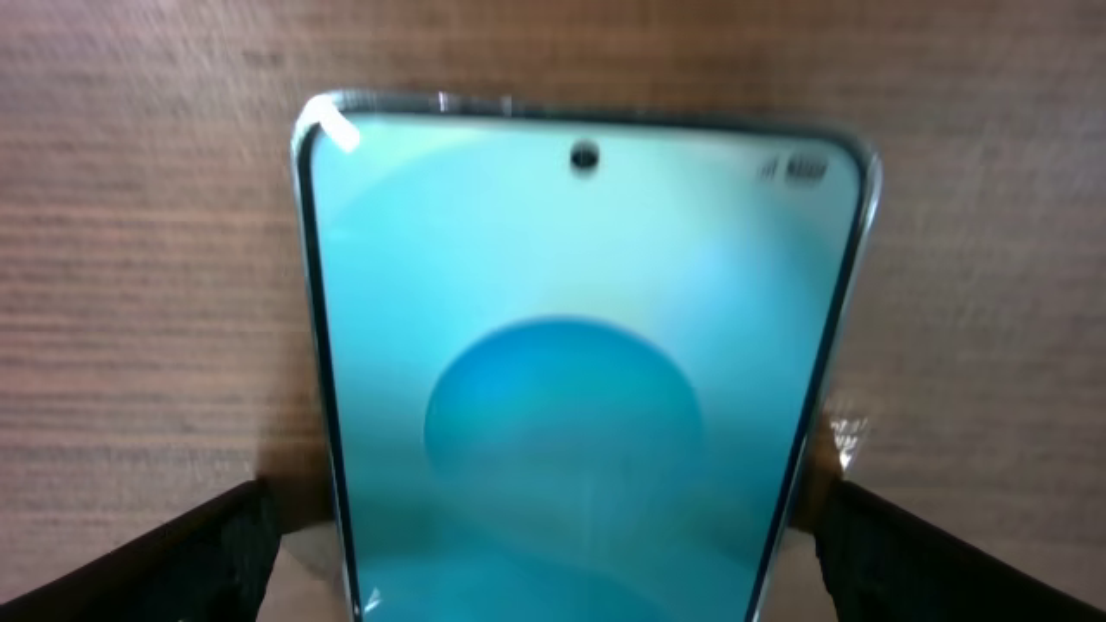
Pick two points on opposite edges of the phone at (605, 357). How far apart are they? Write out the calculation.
True size ≈ 7.2 cm
Opposite edges: (318, 355), (828, 360)
Size in pixels = √((828 − 318)² + (360 − 355)²) = 510 px
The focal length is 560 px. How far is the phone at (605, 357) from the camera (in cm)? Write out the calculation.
Depth = focal length × true size / size in pixels = 560 × 7.2 / 510 = 7.9 cm
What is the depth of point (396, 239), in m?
0.071
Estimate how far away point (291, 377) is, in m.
0.088
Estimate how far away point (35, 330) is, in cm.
8.5
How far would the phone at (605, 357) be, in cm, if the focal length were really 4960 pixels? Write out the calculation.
Depth = focal length × true size / size in pixels = 4960 × 7.2 / 510 = 70.0 cm
